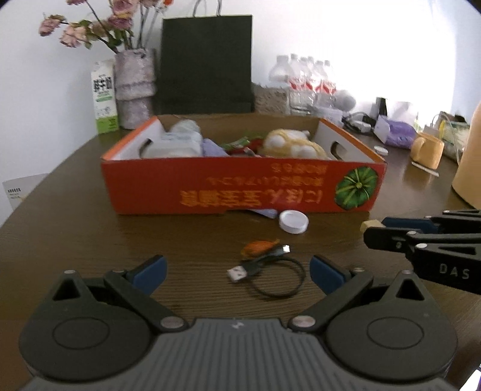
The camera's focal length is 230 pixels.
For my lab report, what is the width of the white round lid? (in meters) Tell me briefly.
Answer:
About 0.033 m.
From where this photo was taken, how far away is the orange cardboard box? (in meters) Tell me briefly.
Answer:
The orange cardboard box sits about 0.236 m away.
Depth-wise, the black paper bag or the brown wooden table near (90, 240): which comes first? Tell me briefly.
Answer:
Closer: the brown wooden table
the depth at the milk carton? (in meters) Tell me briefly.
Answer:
0.537 m or so.
